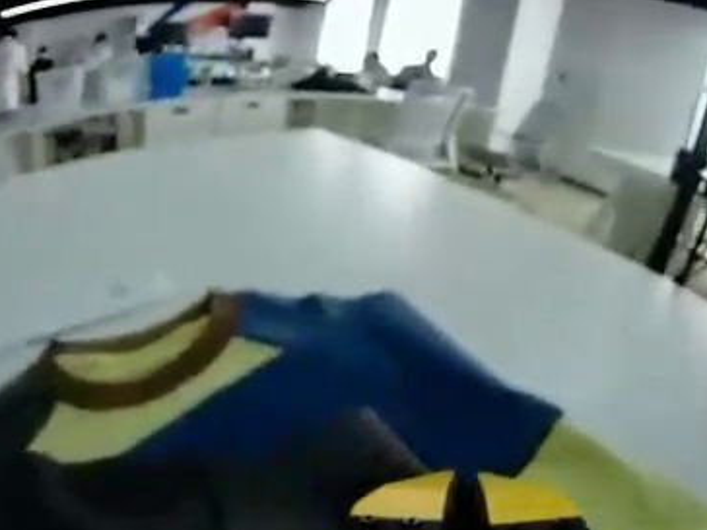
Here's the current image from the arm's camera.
Of the point at x=513, y=499 and the point at x=706, y=424, which is a longer way from the camera?
Options: the point at x=513, y=499 | the point at x=706, y=424
Answer:
the point at x=706, y=424
the depth at the point at x=311, y=84?
Options: 464 centimeters | 237 centimeters
Answer:
237 centimeters
Give me the range from the camera to the point at x=597, y=445.
Options: 9 centimeters | 15 centimeters
Answer:
15 centimeters
I need to know if the point at x=278, y=249 is closer than 20 centimeters to the camera.
Options: No | Yes
Answer:
No
Tell me how far into the scene the point at x=199, y=323 sits, measured from the camera.
Options: 44 centimeters | 7 centimeters | 24 centimeters | 13 centimeters
Answer:
24 centimeters
